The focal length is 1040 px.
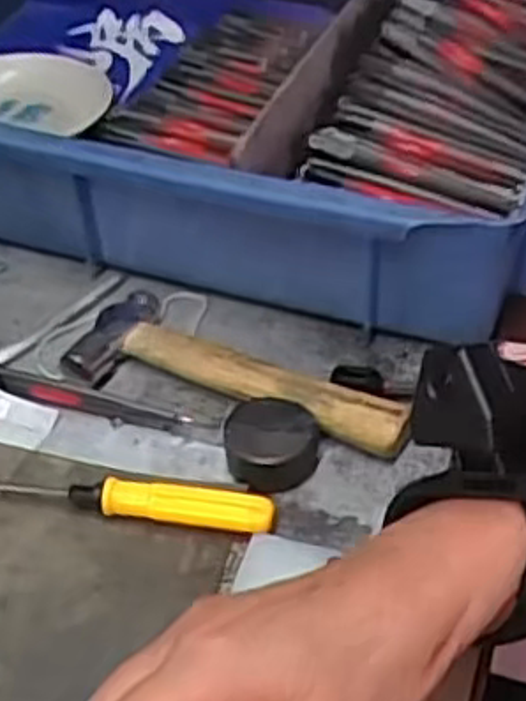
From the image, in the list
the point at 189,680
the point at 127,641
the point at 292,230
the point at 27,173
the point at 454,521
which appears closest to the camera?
the point at 189,680

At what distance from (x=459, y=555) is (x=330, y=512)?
131 millimetres

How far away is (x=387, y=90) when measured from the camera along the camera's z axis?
0.574m

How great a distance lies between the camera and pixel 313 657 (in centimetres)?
27.1

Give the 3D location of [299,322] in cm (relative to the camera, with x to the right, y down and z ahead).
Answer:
(1.8, -1.3, 51.5)

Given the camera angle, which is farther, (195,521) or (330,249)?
(330,249)

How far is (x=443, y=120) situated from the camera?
57.1 centimetres

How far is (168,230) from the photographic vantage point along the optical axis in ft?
1.666

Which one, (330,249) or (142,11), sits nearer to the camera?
(330,249)

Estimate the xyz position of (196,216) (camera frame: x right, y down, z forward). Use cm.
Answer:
(-3.1, -6.2, 48.9)

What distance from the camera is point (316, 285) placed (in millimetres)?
493

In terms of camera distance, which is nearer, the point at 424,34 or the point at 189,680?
the point at 189,680

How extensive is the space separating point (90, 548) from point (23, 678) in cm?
6.2

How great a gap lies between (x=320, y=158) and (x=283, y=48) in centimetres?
13.7

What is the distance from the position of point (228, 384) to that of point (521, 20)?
31.8cm

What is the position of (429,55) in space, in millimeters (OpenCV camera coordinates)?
(91, -161, 587)

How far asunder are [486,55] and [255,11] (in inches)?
7.14

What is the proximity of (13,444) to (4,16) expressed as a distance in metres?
0.441

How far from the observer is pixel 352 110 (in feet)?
1.884

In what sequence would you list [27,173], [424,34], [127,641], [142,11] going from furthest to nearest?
1. [142,11]
2. [424,34]
3. [27,173]
4. [127,641]

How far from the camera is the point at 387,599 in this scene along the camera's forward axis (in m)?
0.282

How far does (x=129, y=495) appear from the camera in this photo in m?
0.415

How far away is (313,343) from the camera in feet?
1.641
